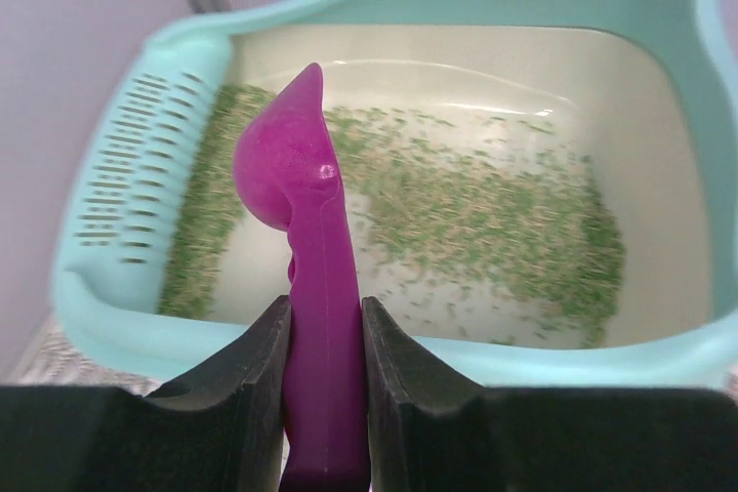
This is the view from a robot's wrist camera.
Q: Say whether the purple scoop seen at [286, 164] is less than 0.081 meters from the pincer tips. Return a boolean.
A: true
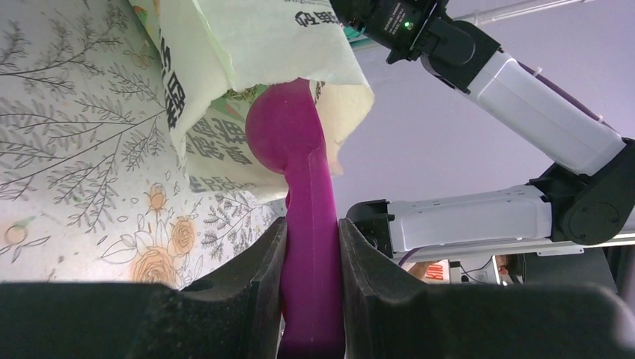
Q: Say whether the bag seen at [239, 45] is less than 0.2 meters from the pincer tips. Return a boolean.
A: true
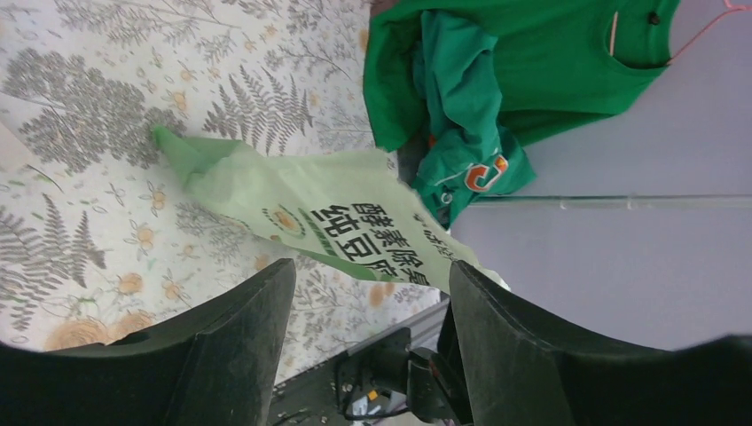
Q: Say whether the light green bag seen at [327, 204] is less than 0.04 meters from the pincer tips. Return a boolean.
A: false
